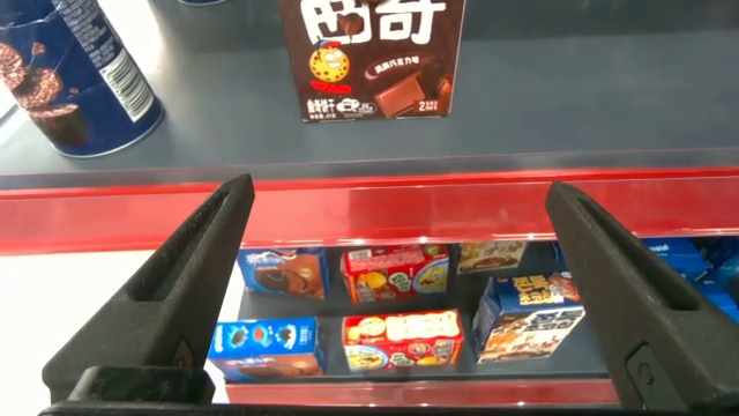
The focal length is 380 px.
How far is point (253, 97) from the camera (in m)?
0.254
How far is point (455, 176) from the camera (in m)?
0.205
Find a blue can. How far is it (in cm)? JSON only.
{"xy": [75, 69], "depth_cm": 19.1}
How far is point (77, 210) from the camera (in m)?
0.212
